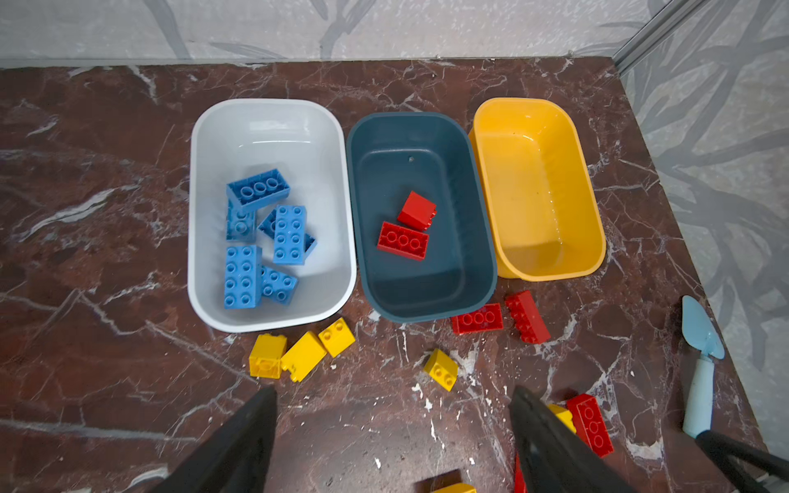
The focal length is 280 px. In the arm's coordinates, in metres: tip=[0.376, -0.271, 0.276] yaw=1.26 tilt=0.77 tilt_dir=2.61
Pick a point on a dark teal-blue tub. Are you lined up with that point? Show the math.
Dark teal-blue tub: pixel (410, 141)
Where the gripper would land if lowered vertically: (349, 349)
Offset right in the picture ≈ 0.079 m
Offset up in the picture ≈ 0.269 m
Picture right, in the arm's axes = (cos(yaw), sin(yaw)) = (cos(1.26), sin(1.26)) = (0.306, 0.952)
Picture up, in the arm's axes = (-sin(yaw), cos(yaw)) = (-0.952, 0.306)
Move = offset right × picture right + offset up × picture up = 0.079 × (0.306, 0.952) + 0.269 × (-0.952, 0.306) = (-0.232, 0.158) m
New position = tip + move = (0.376, -0.271) + (-0.232, 0.158) = (0.144, -0.113) m
Distance to move = √((-0.232)² + 0.158²) = 0.281 m
Lined up (within 0.02 m)? 0.281 ≥ 0.02, so no
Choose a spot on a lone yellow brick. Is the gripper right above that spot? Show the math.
Lone yellow brick: pixel (441, 369)
Where the gripper would land if lowered vertically: (349, 349)
Offset right in the picture ≈ 0.109 m
Offset up in the picture ≈ -0.022 m
Picture right, in the arm's axes = (cos(yaw), sin(yaw)) = (cos(1.26), sin(1.26)) = (0.306, 0.952)
Picture up, in the arm's axes = (-sin(yaw), cos(yaw)) = (-0.952, 0.306)
Move = offset right × picture right + offset up × picture up = 0.109 × (0.306, 0.952) + (-0.022) × (-0.952, 0.306) = (0.054, 0.097) m
New position = tip + move = (0.376, -0.271) + (0.054, 0.097) = (0.430, -0.174) m
Distance to move = √(0.054² + 0.097²) = 0.111 m
Lined up (within 0.02 m)? 0.111 ≥ 0.02, so no
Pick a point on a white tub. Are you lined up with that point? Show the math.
White tub: pixel (298, 137)
Where the gripper would land if lowered vertically: (349, 349)
Offset right in the picture ≈ -0.078 m
Offset up in the picture ≈ 0.258 m
Picture right, in the arm's axes = (cos(yaw), sin(yaw)) = (cos(1.26), sin(1.26)) = (0.306, 0.952)
Picture up, in the arm's axes = (-sin(yaw), cos(yaw)) = (-0.952, 0.306)
Move = offset right × picture right + offset up × picture up = -0.078 × (0.306, 0.952) + 0.258 × (-0.952, 0.306) = (-0.269, 0.005) m
New position = tip + move = (0.376, -0.271) + (-0.269, 0.005) = (0.107, -0.266) m
Distance to move = √((-0.269)² + 0.005²) = 0.269 m
Lined up (within 0.02 m)? 0.269 ≥ 0.02, so no
